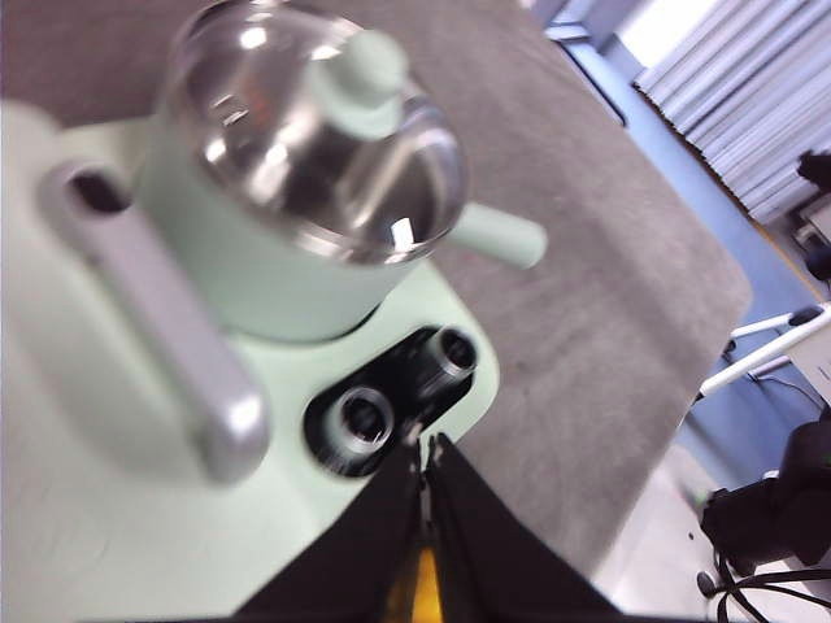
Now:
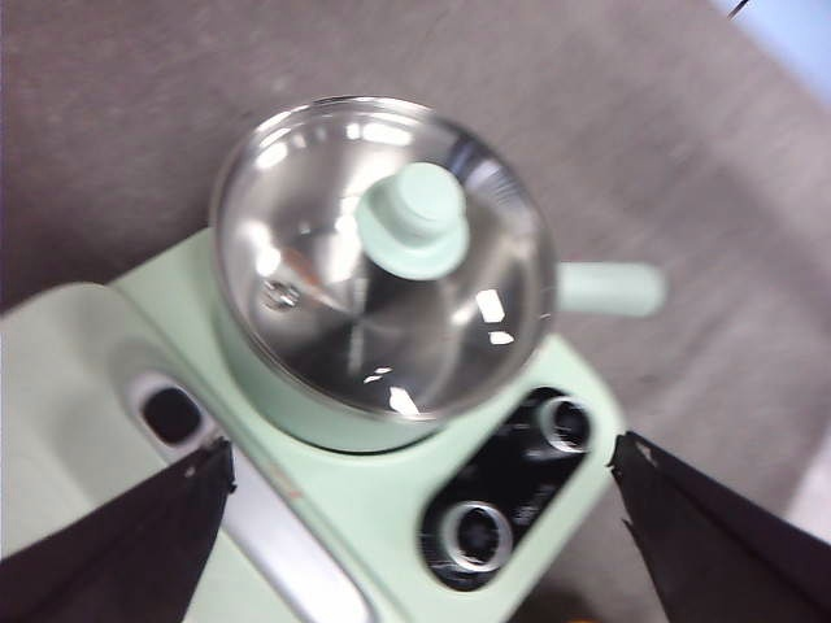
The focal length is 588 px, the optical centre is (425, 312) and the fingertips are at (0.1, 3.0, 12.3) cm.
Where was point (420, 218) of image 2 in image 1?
[367, 72]
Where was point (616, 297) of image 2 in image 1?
[508, 238]
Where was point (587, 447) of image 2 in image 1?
[471, 372]
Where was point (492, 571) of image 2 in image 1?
[373, 454]
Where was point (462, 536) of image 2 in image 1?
[349, 417]
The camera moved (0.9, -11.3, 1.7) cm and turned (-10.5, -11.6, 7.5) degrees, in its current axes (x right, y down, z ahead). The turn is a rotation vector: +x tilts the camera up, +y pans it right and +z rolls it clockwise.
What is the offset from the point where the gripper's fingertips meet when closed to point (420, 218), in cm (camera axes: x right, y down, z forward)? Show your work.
Same point in image 1: (367, 72)
Lens distortion: small
Without the rotation = (367, 72) rotated by (10.5, 11.6, -7.5) degrees = (445, -61)
Parallax in y = -61 - 218 = -279 px
Pixels from centre = -61 - 312 = -373 px
Depth = (focal length * move down - pixels from centre * move ahead) / parallax = (588 * (-11.3) - (-373) * 1.7) / (-279) = (-6644.4 - (-634.1)) / (-279) = -6010.3 / (-279) = 21.5 cm
Right of the camera = (x - centre x) * depth / focal length = (420 - 425) * 21.5 / 588 = -0.2 cm
Down from the camera = (y - centre y) * depth / focal length = (218 - 312) * 21.5 / 588 = -3.4 cm
Offset = (right, down, depth) - fingertips = (-0.2, -3.4, 21.5) - (0.1, 3.0, 12.3) = (-0.3, -6.4, 9.2) cm
If I closed now, would that point be between the fingertips? no
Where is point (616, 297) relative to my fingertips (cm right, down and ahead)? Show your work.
Same point in image 1: (508, 238)
Lens distortion: small
Without the rotation = (508, 238) rotated by (10.5, 11.6, -7.5) degrees = (622, 98)
Parallax in y = 98 - 297 = -199 px
Pixels from centre = 98 - 312 = -214 px
Depth = (focal length * move down - pixels from centre * move ahead) / parallax = (588 * (-11.3) - (-214) * 1.7) / (-199) = (-6644.4 - (-363.8)) / (-199) = -6280.6 / (-199) = 31.6 cm
Right of the camera = (x - centre x) * depth / focal length = (616 - 425) * 31.6 / 588 = 10.3 cm
Down from the camera = (y - centre y) * depth / focal length = (297 - 312) * 31.6 / 588 = -0.8 cm
Offset = (right, down, depth) - fingertips = (10.3, -0.8, 31.6) - (0.1, 3.0, 12.3) = (10.2, -3.8, 19.3) cm
If I closed now, would that point be between the fingertips? no
